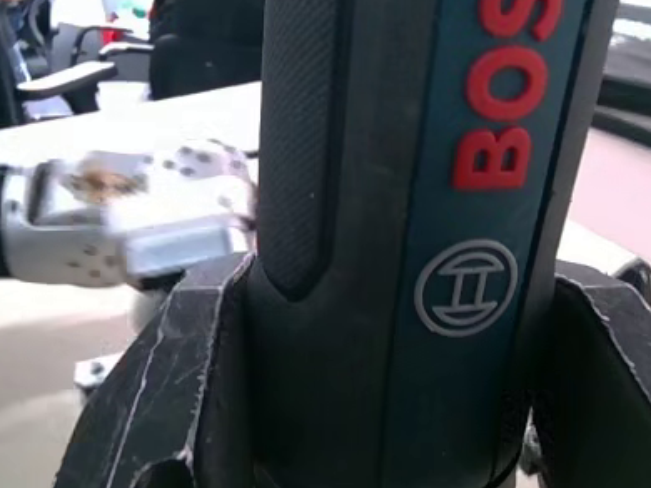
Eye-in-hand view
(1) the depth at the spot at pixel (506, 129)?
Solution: Approximately 6.0 cm.
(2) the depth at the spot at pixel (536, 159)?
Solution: Approximately 6.2 cm.
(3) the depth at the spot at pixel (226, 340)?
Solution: Approximately 7.1 cm.
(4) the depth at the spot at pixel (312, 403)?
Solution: Approximately 7.5 cm.
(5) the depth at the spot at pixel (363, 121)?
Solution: Approximately 6.0 cm.
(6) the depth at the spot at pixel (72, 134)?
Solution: Approximately 70.7 cm.
